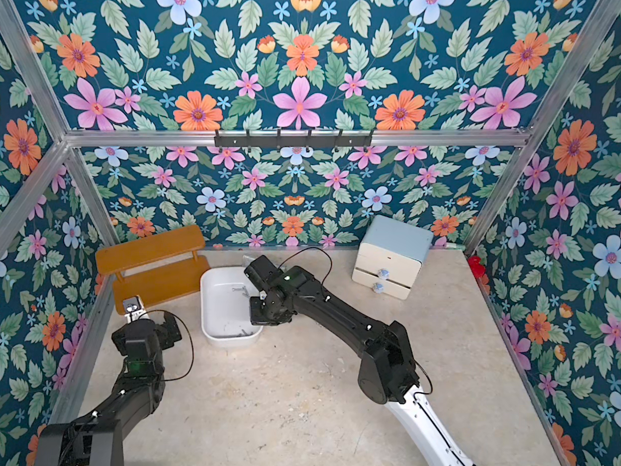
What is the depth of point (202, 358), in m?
0.98
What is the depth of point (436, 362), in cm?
97.2
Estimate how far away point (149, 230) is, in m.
1.21
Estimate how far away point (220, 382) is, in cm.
93.8
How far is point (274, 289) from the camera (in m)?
0.74
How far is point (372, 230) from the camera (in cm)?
105.5
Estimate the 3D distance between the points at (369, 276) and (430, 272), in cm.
24.0
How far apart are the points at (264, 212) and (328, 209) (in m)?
0.20
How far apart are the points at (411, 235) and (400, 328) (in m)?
0.49
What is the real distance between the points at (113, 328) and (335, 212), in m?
0.74
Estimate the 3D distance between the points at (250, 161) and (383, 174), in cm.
37.9
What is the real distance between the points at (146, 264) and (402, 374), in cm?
71.0
